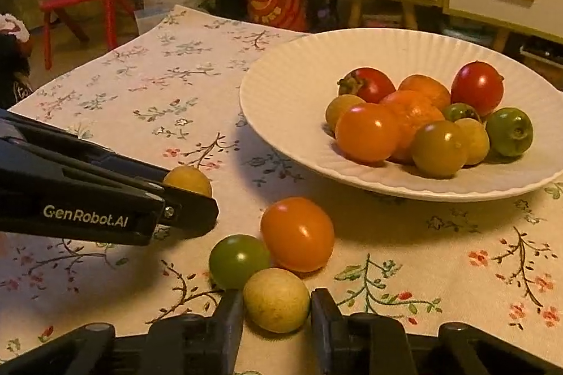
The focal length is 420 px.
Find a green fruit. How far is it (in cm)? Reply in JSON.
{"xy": [237, 261], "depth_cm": 17.5}
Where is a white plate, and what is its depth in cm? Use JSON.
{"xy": [296, 72], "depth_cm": 28.5}
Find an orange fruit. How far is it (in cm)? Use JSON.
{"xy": [297, 234], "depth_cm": 18.1}
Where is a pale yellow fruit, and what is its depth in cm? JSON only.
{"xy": [277, 298], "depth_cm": 14.0}
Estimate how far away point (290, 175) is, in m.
0.248
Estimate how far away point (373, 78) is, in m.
0.248
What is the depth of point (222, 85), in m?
0.344
